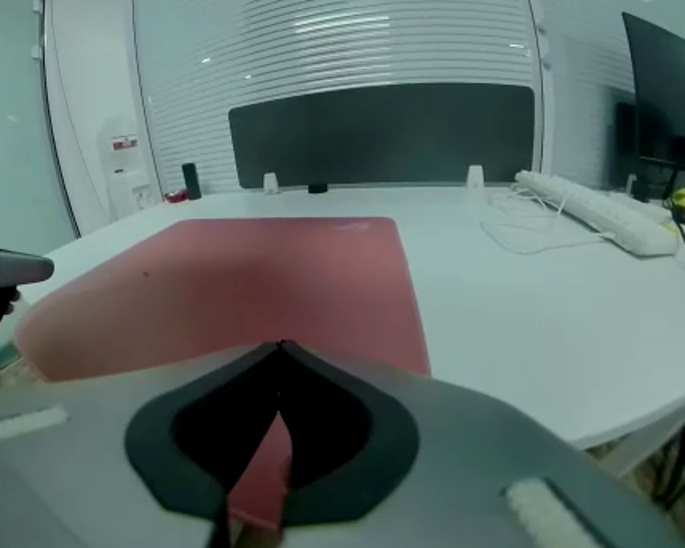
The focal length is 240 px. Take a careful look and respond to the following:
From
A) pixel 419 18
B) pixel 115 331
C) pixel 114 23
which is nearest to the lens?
pixel 115 331

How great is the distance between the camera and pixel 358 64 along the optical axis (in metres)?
0.461

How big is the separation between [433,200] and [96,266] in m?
0.645

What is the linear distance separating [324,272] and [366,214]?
0.208 m

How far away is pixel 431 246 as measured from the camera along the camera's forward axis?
317 mm

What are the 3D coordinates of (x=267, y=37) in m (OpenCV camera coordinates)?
(-0.162, -0.607, 0.422)

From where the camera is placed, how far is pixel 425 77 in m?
0.468

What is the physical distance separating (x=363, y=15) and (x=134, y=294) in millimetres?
736

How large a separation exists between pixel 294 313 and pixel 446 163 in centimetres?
53.5

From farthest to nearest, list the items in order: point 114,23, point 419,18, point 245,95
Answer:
point 114,23 > point 245,95 > point 419,18

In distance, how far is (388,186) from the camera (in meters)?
0.593

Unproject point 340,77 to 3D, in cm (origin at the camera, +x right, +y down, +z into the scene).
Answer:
(2.0, -47.4, 48.0)

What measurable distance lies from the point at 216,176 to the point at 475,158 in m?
0.734

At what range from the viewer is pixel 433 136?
51.3 cm

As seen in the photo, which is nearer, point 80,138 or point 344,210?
point 344,210

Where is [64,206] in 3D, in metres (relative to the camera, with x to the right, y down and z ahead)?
(-1.620, -0.317, 0.804)

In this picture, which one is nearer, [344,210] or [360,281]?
[360,281]

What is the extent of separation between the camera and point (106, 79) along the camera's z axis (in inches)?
34.86

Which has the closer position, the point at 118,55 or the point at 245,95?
the point at 245,95

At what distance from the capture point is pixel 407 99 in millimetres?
472

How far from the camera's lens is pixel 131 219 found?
48.9 cm

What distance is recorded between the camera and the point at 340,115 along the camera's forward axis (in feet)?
1.649

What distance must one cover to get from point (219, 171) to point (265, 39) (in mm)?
417
